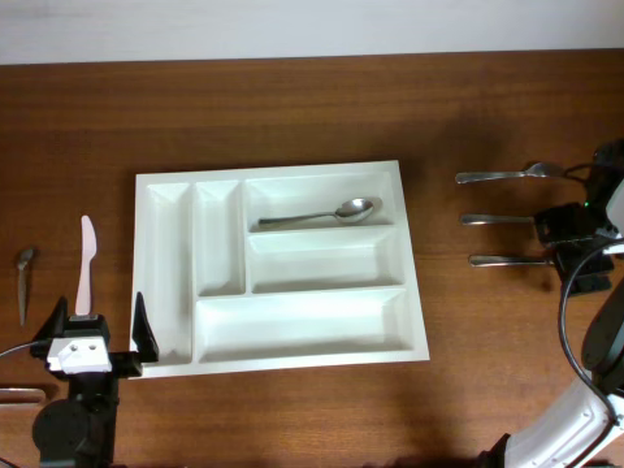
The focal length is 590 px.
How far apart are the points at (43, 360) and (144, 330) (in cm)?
13.5
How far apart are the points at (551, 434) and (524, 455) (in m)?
0.057
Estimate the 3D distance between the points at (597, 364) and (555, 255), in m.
0.356
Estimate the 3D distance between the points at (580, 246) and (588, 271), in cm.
4.7
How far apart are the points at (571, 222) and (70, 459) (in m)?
0.681
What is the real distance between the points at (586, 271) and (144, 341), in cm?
60.4
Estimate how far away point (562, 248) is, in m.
0.838
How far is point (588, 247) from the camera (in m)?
0.794
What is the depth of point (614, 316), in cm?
52.4
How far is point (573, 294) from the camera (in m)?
0.831
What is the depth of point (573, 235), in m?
0.799
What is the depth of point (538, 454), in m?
0.633
